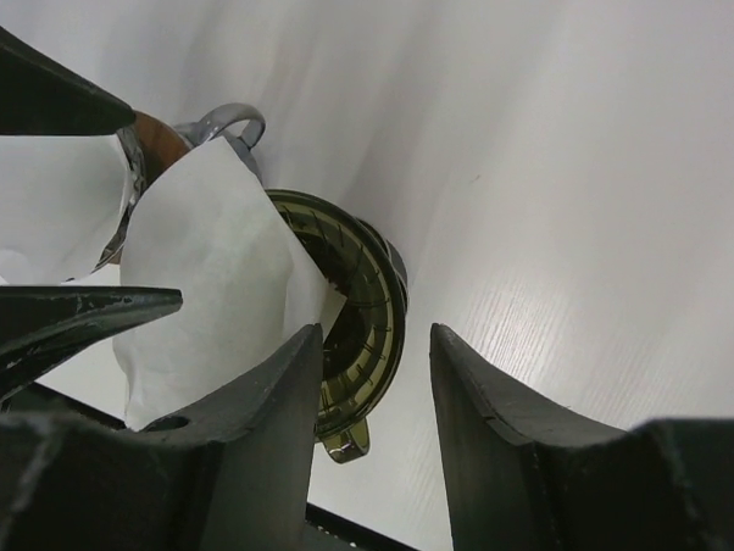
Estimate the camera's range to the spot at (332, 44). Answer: I'd estimate 38.9 centimeters.
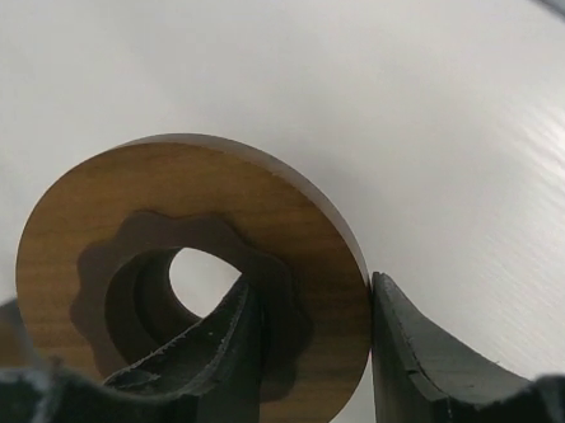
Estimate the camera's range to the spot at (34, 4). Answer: I'd estimate 38.7 centimeters.
